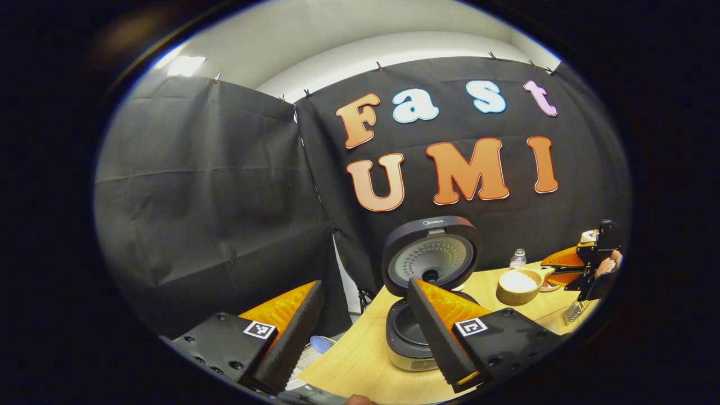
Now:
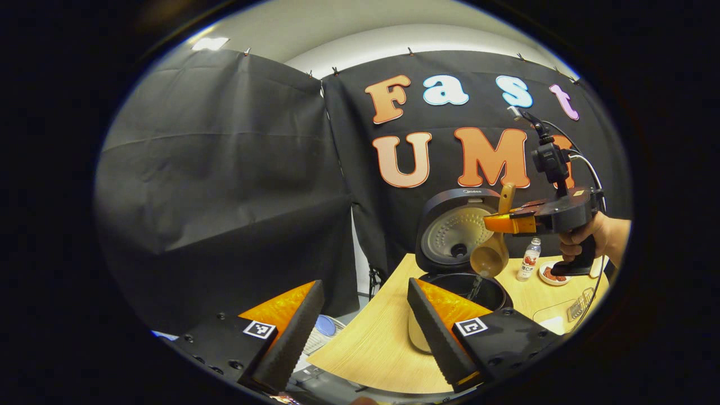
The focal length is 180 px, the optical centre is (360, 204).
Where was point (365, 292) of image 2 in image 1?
[357, 311]
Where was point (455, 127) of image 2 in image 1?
[426, 145]
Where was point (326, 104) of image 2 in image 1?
[300, 130]
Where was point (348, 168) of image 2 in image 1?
[325, 194]
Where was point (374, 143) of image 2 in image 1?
[348, 168]
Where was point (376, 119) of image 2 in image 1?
[348, 143]
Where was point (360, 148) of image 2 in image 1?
[336, 174]
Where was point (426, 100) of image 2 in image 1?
[395, 118]
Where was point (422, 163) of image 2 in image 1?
[396, 186]
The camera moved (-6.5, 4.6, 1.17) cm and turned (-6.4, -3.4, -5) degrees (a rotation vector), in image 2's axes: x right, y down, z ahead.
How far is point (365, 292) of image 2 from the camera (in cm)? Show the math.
Match in image 1: (357, 311)
Lens distortion: too large to triangulate
Depth by eye ≈ 143.8 cm
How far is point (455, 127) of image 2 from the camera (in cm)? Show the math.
Match in image 1: (426, 145)
Lens distortion: too large to triangulate
Depth by eye ≈ 71.8 cm
